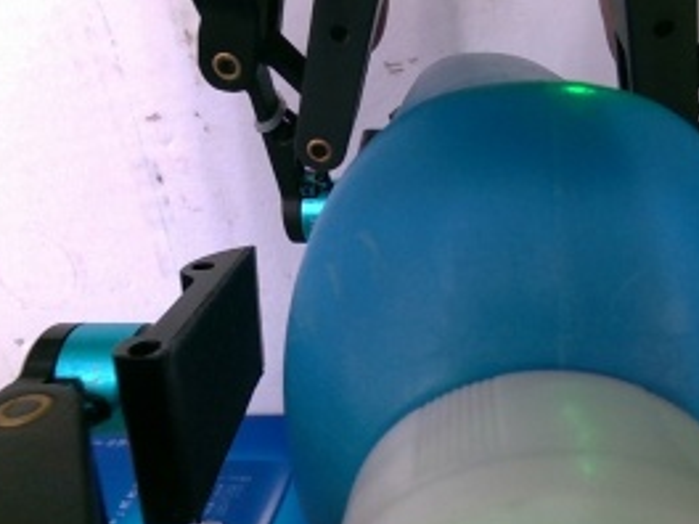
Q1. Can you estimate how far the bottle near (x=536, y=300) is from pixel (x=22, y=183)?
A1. 333 mm.

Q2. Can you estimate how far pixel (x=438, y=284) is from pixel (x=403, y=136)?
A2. 23 mm.

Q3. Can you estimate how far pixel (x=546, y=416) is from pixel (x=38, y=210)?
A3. 339 mm.

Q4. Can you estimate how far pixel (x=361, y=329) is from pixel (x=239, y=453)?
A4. 278 mm.

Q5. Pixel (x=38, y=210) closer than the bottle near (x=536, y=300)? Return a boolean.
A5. False

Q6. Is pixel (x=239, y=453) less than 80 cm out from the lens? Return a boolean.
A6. True

